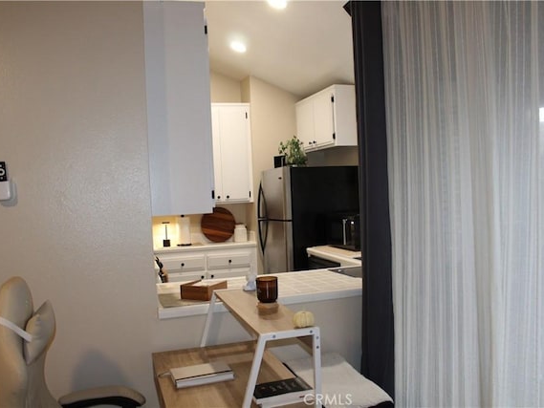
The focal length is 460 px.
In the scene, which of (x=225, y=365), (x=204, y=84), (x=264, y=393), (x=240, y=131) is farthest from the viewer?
(x=240, y=131)

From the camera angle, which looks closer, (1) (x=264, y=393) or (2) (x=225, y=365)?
(1) (x=264, y=393)

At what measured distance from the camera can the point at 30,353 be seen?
53.6 inches

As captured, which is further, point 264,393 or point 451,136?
point 451,136

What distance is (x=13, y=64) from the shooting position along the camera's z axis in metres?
1.96

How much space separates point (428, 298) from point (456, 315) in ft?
0.53

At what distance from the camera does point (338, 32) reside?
345 centimetres

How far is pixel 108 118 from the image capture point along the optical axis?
6.80 feet

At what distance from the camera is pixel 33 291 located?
78.3 inches

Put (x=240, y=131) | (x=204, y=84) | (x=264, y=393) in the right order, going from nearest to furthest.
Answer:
(x=264, y=393) → (x=204, y=84) → (x=240, y=131)

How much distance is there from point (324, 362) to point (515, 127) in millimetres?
1300

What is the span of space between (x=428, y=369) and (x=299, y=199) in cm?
221

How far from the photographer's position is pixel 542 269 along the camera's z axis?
1522mm

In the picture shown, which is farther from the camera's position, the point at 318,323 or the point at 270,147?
the point at 270,147

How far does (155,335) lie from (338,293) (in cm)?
93

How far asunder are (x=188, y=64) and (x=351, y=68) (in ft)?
6.78

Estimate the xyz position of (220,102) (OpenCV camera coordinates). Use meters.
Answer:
(-0.57, -1.13, 5.08)

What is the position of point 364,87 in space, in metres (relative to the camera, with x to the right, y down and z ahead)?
(0.46, -0.58, 2.29)

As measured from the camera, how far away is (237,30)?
400 centimetres

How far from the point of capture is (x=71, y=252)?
204 centimetres

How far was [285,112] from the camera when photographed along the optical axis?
199 inches

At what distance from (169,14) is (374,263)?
1.56 m

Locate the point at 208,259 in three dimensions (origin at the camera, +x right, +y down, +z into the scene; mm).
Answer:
(-660, 580, 4783)
